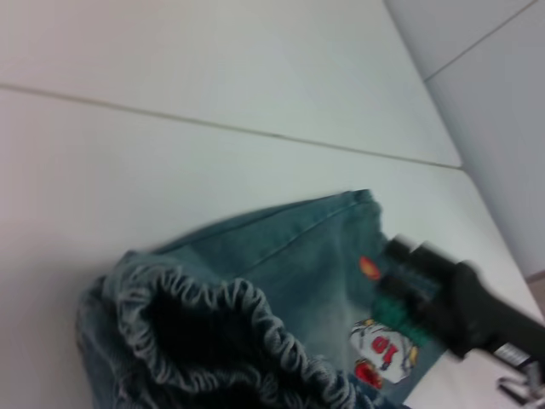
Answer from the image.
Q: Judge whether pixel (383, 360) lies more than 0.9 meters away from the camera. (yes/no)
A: no
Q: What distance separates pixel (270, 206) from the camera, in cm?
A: 47
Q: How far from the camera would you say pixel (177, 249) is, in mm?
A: 365
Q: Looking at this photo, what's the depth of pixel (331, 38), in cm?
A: 75
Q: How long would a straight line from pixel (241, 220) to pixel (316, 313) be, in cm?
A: 10
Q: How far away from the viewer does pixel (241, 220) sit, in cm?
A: 42
